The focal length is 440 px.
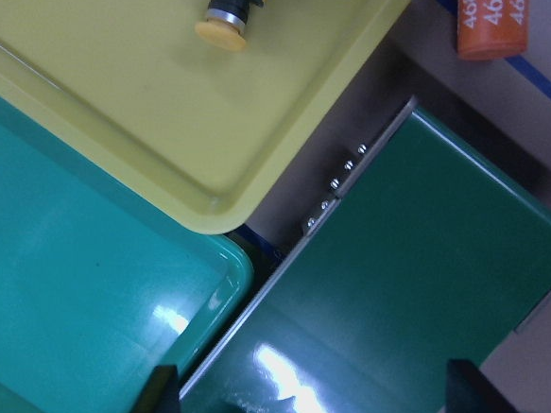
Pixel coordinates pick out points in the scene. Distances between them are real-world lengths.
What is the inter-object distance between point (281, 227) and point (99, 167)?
0.149 m

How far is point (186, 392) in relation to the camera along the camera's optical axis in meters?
0.300

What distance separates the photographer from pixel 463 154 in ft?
0.896

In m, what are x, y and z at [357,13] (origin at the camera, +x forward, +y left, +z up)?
(0.313, -0.058, 0.137)

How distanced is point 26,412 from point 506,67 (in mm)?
477

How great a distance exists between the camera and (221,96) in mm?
334

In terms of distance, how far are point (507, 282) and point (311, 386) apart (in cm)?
14.7

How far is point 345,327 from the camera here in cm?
29.2

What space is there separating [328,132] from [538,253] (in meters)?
0.166

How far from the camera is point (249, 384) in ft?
0.981

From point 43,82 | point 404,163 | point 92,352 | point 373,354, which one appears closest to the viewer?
point 404,163

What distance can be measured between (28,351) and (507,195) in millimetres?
387

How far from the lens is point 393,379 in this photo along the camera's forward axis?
29.7 cm

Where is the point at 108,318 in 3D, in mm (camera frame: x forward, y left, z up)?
(363, 138, -93)

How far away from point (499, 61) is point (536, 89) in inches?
1.41

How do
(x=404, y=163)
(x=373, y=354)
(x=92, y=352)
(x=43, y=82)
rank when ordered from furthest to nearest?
(x=92, y=352) → (x=43, y=82) → (x=373, y=354) → (x=404, y=163)

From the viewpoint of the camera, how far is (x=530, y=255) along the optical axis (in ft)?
0.923

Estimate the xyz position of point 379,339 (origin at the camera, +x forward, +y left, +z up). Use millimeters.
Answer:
(293, -70, -89)

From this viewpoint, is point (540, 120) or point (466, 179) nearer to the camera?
point (466, 179)

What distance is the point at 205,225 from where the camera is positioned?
0.310 meters

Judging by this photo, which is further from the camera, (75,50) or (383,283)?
(75,50)

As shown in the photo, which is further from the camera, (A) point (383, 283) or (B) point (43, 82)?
(B) point (43, 82)

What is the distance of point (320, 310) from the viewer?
29.0cm
